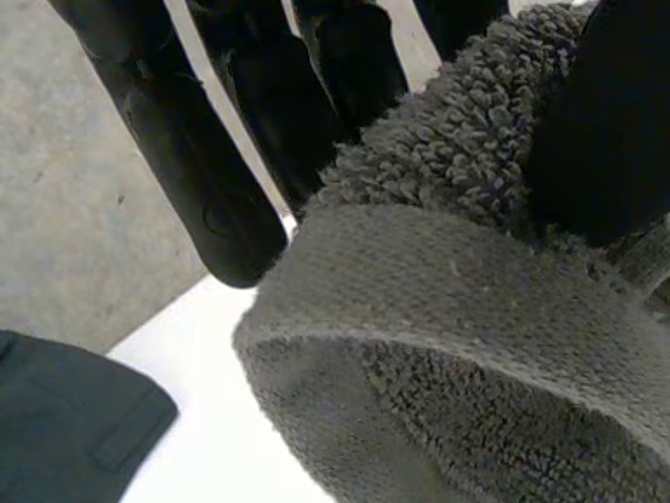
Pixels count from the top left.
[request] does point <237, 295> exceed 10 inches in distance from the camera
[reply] yes
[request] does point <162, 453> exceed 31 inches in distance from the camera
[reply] no
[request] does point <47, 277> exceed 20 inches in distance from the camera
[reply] yes
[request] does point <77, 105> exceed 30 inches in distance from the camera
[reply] no
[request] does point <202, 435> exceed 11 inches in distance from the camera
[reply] yes
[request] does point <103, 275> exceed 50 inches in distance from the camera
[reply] no
